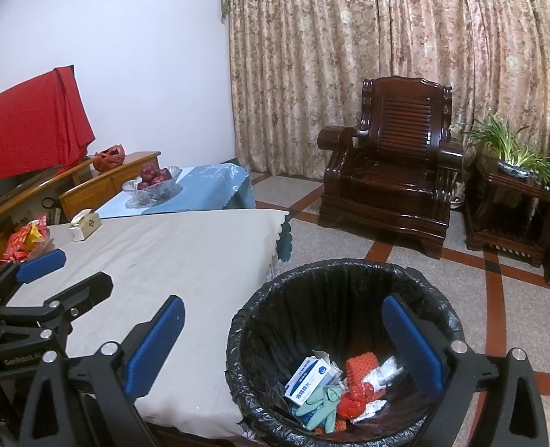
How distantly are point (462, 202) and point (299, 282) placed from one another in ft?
5.989

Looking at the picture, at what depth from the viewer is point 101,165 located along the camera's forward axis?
4.454ft

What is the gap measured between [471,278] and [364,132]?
4.096 ft

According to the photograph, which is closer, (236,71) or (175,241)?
(175,241)

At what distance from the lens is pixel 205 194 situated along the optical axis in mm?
923

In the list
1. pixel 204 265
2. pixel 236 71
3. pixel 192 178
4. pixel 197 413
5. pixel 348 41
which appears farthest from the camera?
pixel 236 71

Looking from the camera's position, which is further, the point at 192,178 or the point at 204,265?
the point at 192,178

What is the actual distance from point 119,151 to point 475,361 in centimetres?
188.5

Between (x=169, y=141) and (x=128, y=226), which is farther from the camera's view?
(x=169, y=141)

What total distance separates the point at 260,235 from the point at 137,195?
55.4 centimetres

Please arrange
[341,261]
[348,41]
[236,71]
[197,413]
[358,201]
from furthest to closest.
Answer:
[236,71], [348,41], [358,201], [341,261], [197,413]

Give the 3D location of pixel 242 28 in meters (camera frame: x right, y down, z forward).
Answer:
(-0.381, -2.156, 2.083)

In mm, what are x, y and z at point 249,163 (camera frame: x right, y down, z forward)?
(-299, -699, 2796)

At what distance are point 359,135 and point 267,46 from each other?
1369mm

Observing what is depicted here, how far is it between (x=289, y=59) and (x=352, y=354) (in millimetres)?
2411

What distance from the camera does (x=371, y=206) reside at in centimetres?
131.9

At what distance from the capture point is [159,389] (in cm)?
26.4

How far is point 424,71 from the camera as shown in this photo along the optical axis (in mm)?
1358

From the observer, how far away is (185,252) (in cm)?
57.5

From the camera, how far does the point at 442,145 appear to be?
38.37 inches

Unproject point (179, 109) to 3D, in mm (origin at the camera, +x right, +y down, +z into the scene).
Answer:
(-925, -1092, 2072)

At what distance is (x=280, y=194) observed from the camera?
215.7cm

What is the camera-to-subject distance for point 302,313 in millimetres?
438
